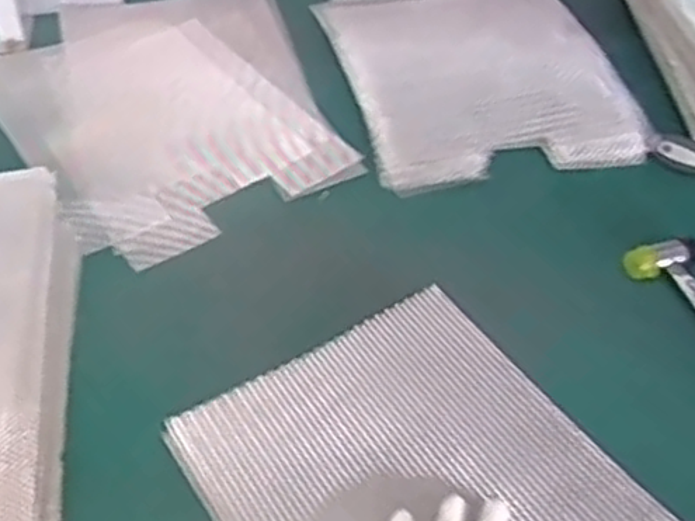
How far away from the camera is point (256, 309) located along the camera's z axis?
749mm

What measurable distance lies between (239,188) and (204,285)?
12.3cm

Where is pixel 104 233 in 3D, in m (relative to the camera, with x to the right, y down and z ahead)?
(-0.219, -0.024, 0.783)

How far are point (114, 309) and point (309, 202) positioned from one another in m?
0.203

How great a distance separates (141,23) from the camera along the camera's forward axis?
1.013 m

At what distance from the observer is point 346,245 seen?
0.782 meters

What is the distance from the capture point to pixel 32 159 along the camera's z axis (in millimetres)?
841

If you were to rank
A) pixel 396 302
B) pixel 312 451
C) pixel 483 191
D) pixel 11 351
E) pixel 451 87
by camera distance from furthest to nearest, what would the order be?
pixel 451 87 → pixel 483 191 → pixel 396 302 → pixel 312 451 → pixel 11 351

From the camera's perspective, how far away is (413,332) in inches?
27.95

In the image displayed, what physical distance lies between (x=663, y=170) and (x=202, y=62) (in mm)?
489

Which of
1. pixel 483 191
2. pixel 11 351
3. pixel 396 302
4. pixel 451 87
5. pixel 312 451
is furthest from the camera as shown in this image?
pixel 451 87

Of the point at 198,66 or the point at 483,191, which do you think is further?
the point at 198,66

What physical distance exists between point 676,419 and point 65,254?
0.493m

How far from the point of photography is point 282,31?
101.2 cm

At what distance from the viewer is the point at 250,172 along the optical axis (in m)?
0.851

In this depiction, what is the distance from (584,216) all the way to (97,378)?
0.441 m

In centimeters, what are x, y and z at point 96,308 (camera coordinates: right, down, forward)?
(-20.9, 3.9, 72.5)

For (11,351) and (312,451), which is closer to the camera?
(11,351)

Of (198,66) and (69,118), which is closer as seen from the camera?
(69,118)

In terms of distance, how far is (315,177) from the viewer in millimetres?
848

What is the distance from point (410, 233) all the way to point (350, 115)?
0.169 m

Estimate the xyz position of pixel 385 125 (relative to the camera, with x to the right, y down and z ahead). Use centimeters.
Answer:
(3.5, -13.4, 87.8)

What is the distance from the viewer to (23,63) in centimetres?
93.5
